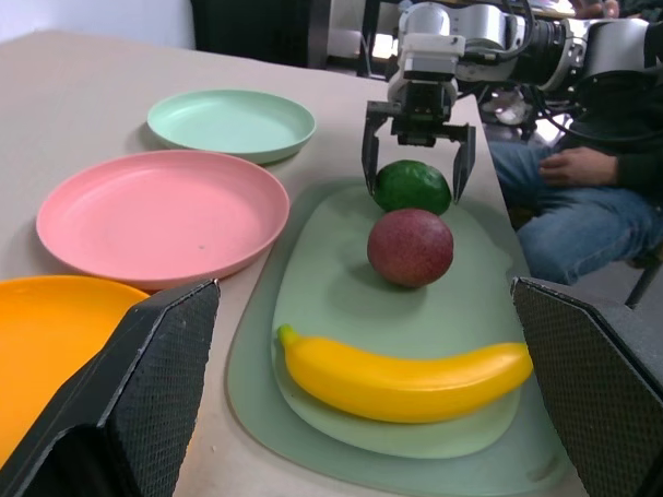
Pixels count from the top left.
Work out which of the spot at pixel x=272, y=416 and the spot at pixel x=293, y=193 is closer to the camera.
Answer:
The spot at pixel x=272, y=416
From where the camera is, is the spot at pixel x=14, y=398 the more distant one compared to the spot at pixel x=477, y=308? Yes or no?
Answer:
No
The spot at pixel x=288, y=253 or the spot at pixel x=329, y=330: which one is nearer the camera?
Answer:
The spot at pixel x=329, y=330
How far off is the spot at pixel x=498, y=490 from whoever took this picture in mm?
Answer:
212 millimetres
